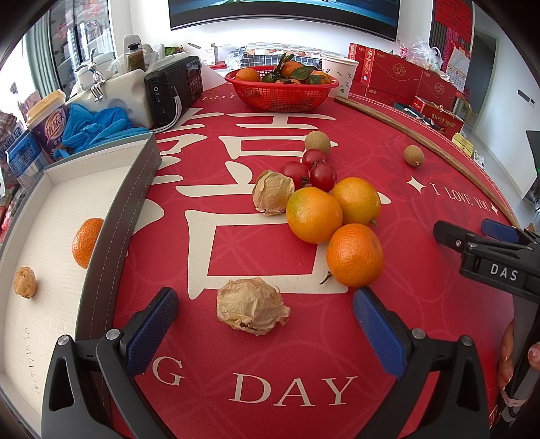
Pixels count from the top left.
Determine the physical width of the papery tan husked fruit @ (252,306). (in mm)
34
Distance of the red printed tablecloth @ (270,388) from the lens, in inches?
3.3
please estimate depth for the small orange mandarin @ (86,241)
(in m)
0.095
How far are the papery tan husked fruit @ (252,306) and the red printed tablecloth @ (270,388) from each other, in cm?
4.8
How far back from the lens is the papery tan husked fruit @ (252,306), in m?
0.087
